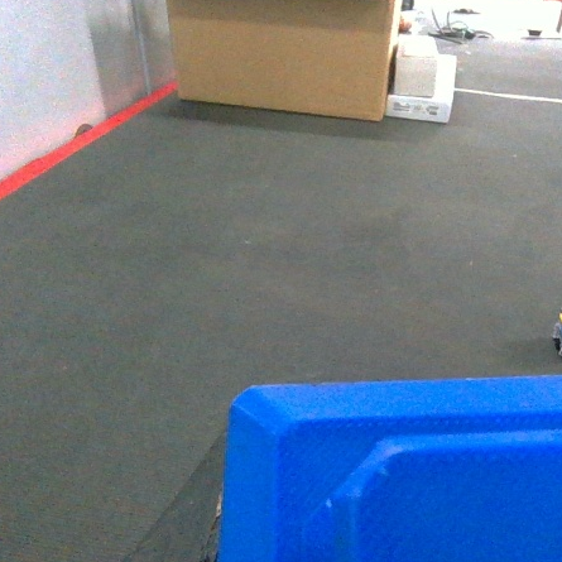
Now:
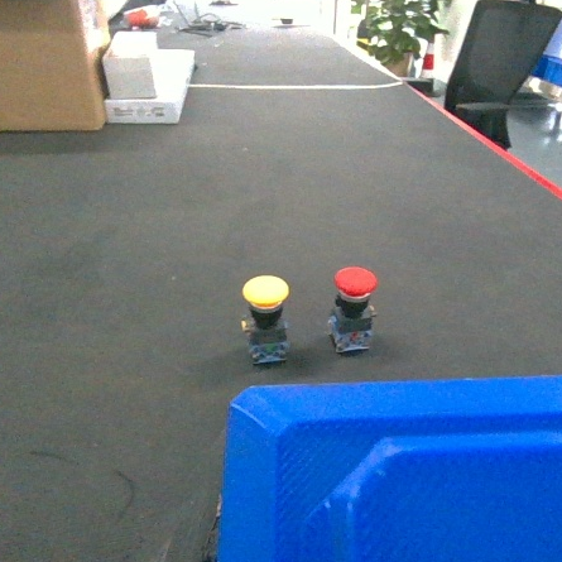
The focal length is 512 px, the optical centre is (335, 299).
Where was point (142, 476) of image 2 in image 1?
hidden
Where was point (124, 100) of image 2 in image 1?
[405, 96]
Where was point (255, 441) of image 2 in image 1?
on the gripper
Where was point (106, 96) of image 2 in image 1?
[390, 91]
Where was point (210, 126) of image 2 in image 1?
[478, 129]
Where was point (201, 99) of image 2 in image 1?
[464, 102]
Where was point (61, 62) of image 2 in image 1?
[367, 58]
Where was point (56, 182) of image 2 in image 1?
[353, 162]
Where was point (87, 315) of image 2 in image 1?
[401, 279]
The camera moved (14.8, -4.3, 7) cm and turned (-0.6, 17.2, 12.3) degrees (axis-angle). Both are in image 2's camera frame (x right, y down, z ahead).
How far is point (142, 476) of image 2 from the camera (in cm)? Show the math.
Match in image 1: hidden, so can't triangulate
Estimated depth: about 37.6 cm
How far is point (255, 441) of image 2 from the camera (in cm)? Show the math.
Match in image 1: it moves with the camera, so can't triangulate
Estimated depth: about 7.2 cm
